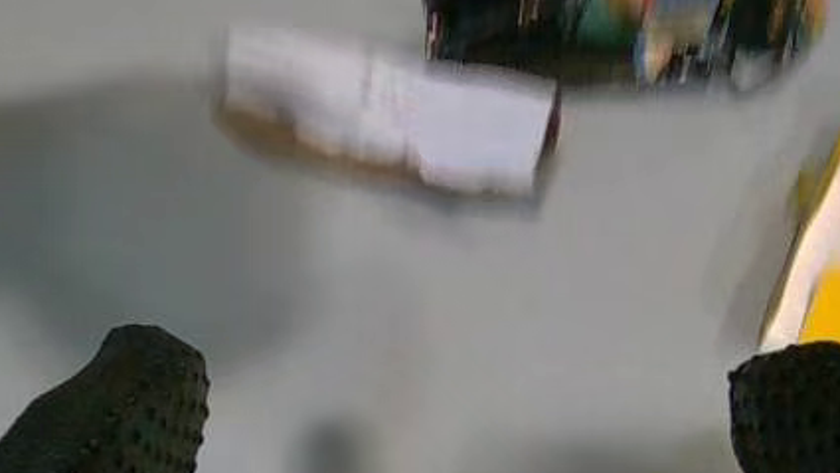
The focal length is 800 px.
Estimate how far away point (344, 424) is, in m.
0.165
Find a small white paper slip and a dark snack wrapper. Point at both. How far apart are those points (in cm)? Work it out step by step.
Small white paper slip: pixel (388, 115), depth ~ 19.6 cm
Dark snack wrapper: pixel (629, 8), depth ~ 20.7 cm
Gap in the image plane ~ 6.9 cm
Depth gap = 20.7 - 19.6 = 1.1 cm
Distance = sqrt(gap in the image plane**2 + depth gap**2) = sqrt(6.9**2 + 1.1**2) = 7.0 cm
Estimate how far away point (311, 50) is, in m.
0.210
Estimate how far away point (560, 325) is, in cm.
18.4
